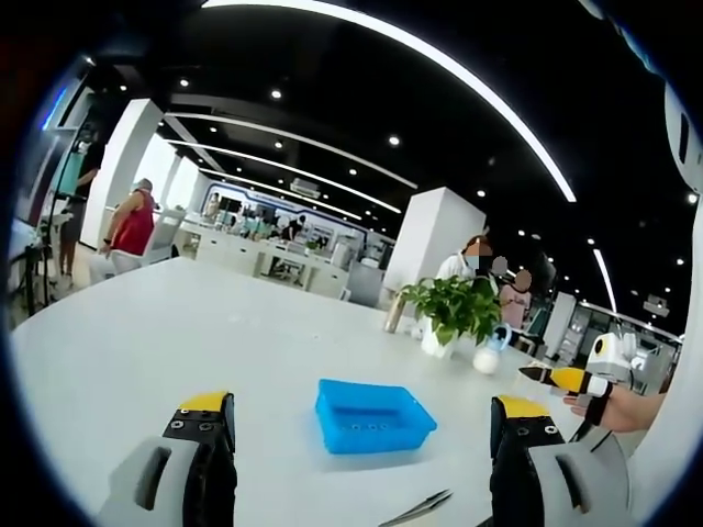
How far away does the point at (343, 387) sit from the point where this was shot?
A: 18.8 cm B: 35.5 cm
B
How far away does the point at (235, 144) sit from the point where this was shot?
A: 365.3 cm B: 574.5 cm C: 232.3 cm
A
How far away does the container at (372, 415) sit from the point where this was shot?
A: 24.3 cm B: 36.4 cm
B
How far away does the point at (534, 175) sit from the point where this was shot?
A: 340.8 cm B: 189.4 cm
B
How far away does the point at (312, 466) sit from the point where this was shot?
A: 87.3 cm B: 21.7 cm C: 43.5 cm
B
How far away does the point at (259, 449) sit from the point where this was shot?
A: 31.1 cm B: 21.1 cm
B
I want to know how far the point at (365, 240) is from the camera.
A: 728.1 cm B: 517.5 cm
B
